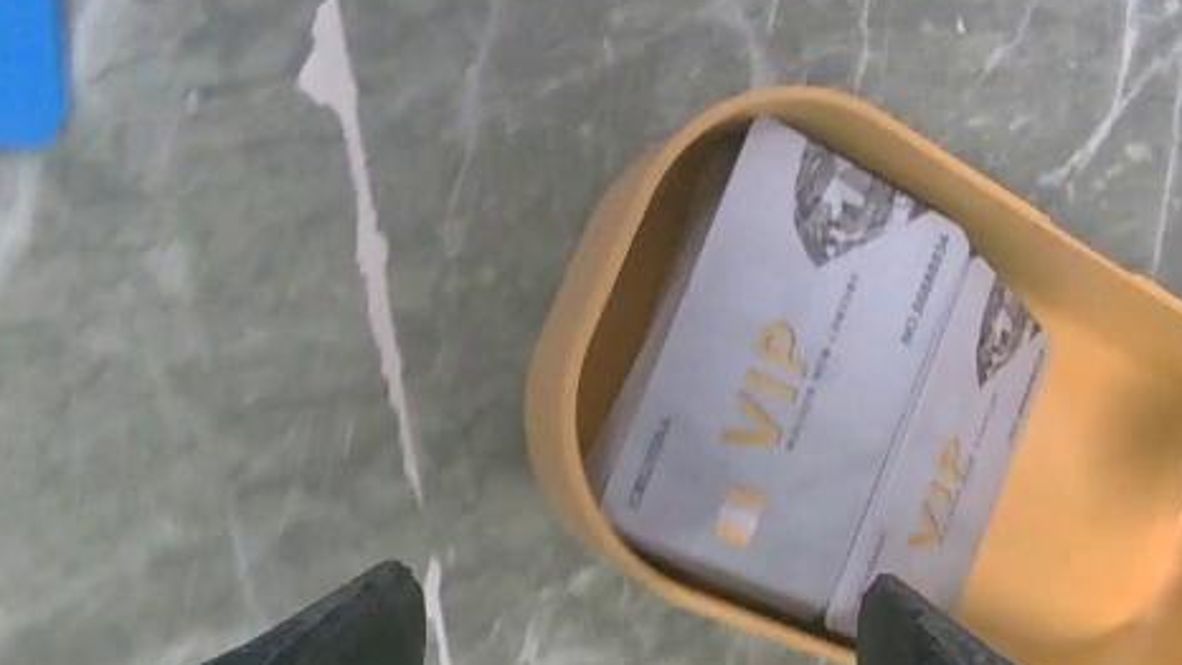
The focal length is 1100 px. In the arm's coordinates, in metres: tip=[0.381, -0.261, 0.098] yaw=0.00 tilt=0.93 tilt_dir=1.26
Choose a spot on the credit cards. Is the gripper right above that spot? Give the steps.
Credit cards: pixel (802, 379)
Spot straight below the gripper: (490, 531)
Gap right in the image ≈ 0.055 m
Gap up in the image ≈ 0.033 m
Image right, in the arm's axes = (cos(yaw), sin(yaw)) = (cos(0.00), sin(0.00)) = (1.000, 0.000)
Image up, in the arm's axes = (-sin(yaw), cos(yaw)) = (0.000, 1.000)
Move = gap right · image right + gap up · image up = 0.055 · (1.000, 0.000) + 0.033 · (0.000, 1.000) = (0.055, 0.033) m
Goal = tip + move = (0.381, -0.261) + (0.055, 0.033) = (0.436, -0.228) m
Length of the move = √(0.055² + 0.033²) = 0.064 m
Lined up (within 0.02 m)? 0.064 ≥ 0.02, so no
